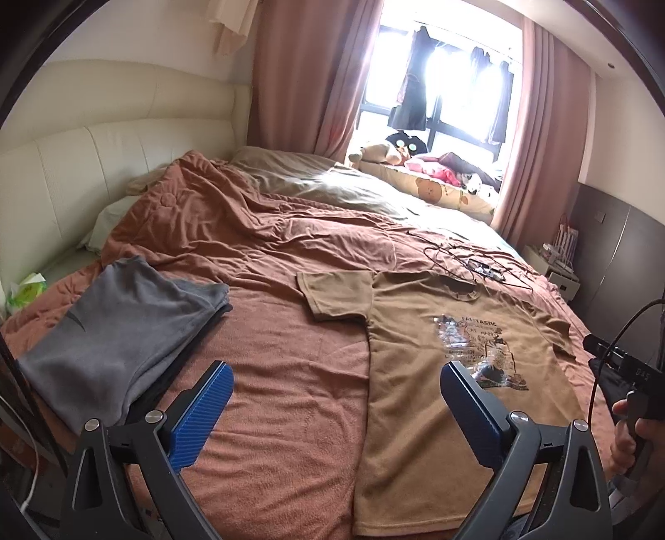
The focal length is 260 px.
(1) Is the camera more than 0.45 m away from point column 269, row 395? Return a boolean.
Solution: false
